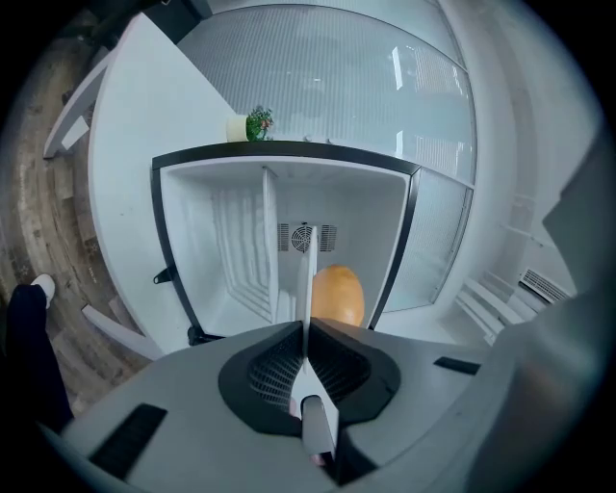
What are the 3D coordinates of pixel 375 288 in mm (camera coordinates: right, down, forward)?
(143, 89, 286)

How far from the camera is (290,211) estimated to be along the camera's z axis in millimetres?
400

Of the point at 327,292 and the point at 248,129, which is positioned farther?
the point at 248,129

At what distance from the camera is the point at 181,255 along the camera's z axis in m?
0.220

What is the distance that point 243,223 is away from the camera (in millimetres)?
393

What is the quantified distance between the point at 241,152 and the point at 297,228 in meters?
0.268

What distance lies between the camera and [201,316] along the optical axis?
271 mm

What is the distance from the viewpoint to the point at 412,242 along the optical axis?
824 mm

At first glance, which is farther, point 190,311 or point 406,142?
point 406,142

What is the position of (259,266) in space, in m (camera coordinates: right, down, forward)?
(-0.157, 0.063, 0.450)

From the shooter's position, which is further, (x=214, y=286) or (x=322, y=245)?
(x=322, y=245)

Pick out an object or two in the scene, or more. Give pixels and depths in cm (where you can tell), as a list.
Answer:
- plate [310,271]
- food [337,296]: 12.6 cm

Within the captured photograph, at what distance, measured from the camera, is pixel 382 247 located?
0.870 feet

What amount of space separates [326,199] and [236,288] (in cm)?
39.8

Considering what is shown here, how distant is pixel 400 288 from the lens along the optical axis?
0.954m

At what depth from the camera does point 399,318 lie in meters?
1.041

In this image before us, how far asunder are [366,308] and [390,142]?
31.00 inches

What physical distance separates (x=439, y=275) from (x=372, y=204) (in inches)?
48.61
